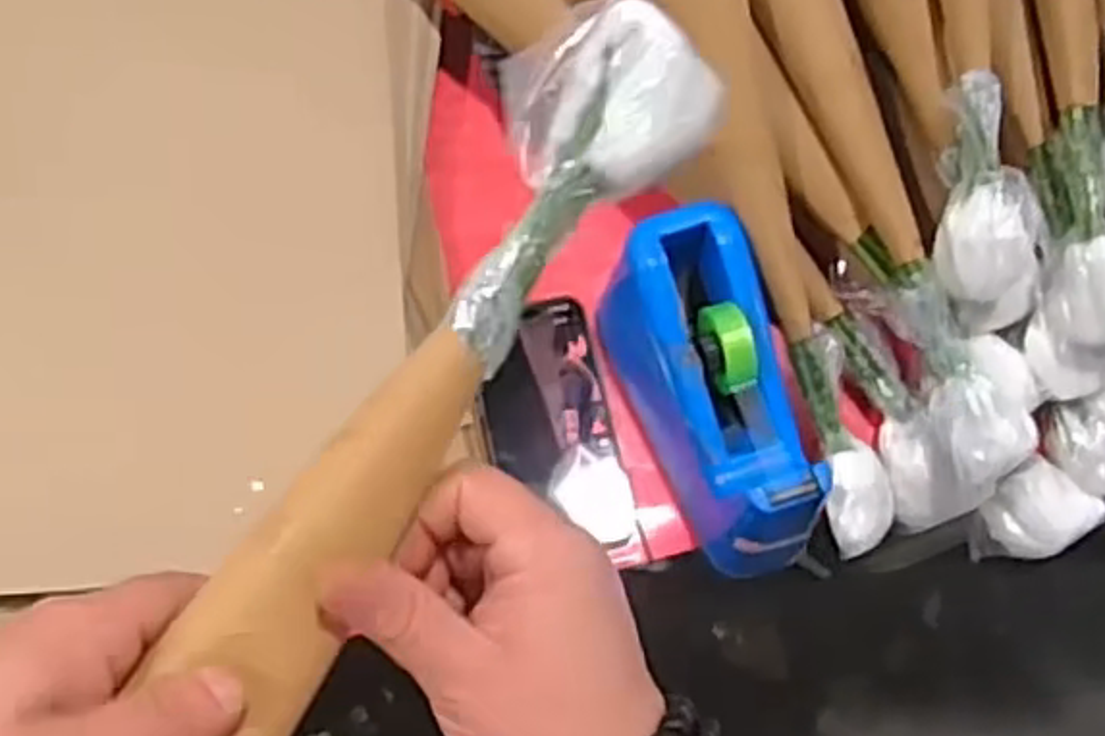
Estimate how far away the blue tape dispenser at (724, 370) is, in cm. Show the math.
Edge pixels: (649, 216), (764, 577)
True size across the view ≈ 22.3 cm
Size in the image = sqrt((764 - 649)^2 + (577 - 216)^2) = 379 px
Focal length ≈ 1170 px
Distance from the camera = focal length * true size / size in the image = 1170 * 22.3 / 379 = 68.8 cm
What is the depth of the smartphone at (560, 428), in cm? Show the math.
Edge pixels: (554, 298), (624, 559)
True size across the view ≈ 16.9 cm
Size in the image = sqrt((624 - 554)^2 + (559 - 298)^2) = 270 px
Distance from the camera = focal length * true size / size in the image = 1170 * 16.9 / 270 = 73.2 cm
